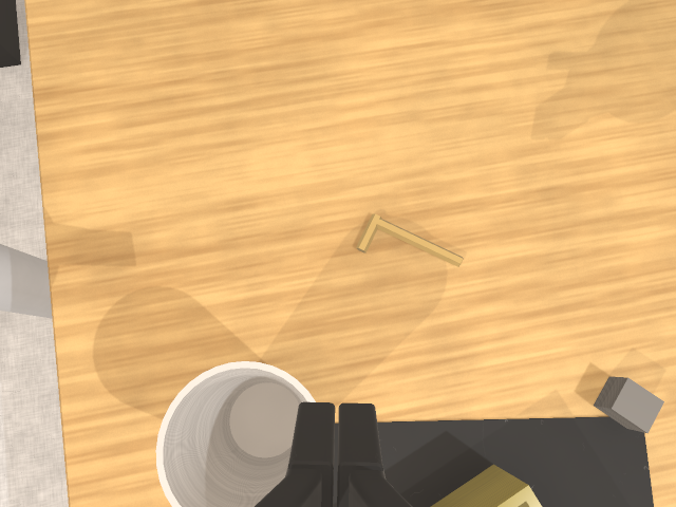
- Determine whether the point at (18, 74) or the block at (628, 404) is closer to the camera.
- The block at (628, 404).
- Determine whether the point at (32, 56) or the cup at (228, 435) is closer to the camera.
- The cup at (228, 435).
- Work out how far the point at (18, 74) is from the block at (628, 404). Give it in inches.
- About 61.8 in.
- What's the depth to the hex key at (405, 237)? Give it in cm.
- About 36.5 cm.
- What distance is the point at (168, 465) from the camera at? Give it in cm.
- About 23.2 cm.
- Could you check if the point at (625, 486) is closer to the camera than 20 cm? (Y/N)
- N.
